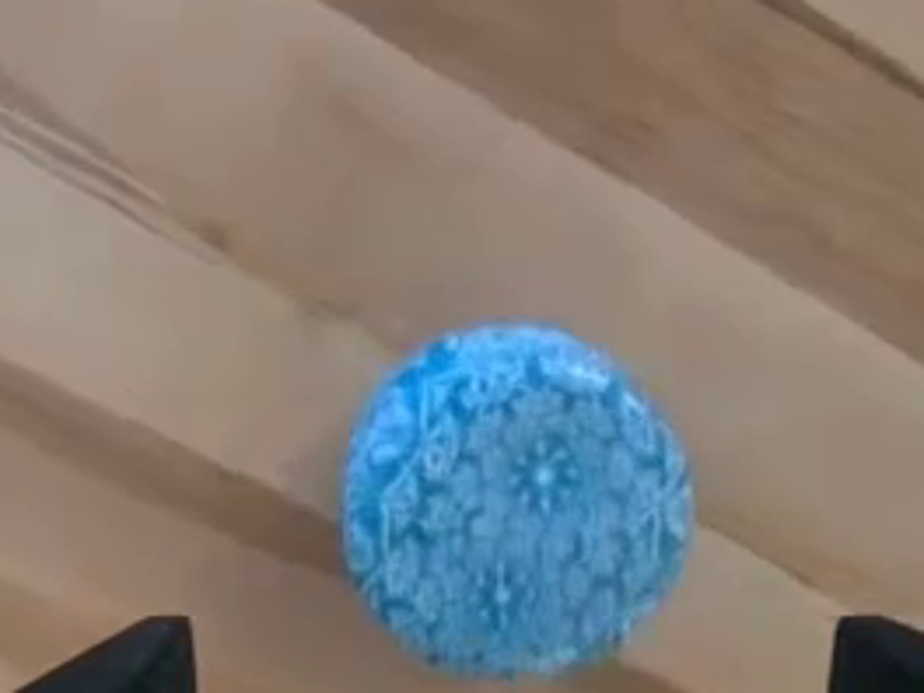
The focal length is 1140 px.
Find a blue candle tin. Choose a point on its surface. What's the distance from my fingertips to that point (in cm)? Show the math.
Where the fingertips would meet: pixel (536, 653), depth ≈ 10.9 cm
Blue candle tin: pixel (516, 498), depth ≈ 20.1 cm
Ahead = object depth - fingertip depth = 20.1 - 10.9 = 9.2 cm
Right of the fingertips ≈ 0.5 cm
Down from the fingertips ≈ -1.2 cm
Total distance = sqrt(ahead^2 + right^2 + down^2) = sqrt(9.2^2 + 0.5^2 + (-1.2)^2) = 9.3 cm
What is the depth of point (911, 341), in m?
0.240
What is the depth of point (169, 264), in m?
0.223
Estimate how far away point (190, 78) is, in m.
0.211
